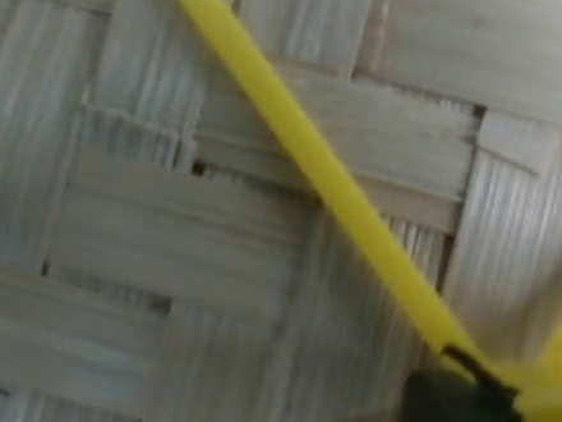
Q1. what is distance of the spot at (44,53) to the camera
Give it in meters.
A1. 0.133 meters

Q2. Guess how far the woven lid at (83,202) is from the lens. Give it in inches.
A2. 5.2 inches

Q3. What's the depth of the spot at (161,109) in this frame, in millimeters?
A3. 134 millimeters

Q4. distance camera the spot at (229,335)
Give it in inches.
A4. 5.2 inches

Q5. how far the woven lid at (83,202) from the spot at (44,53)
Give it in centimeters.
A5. 1.9 centimeters

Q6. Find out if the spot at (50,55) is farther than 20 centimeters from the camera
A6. no

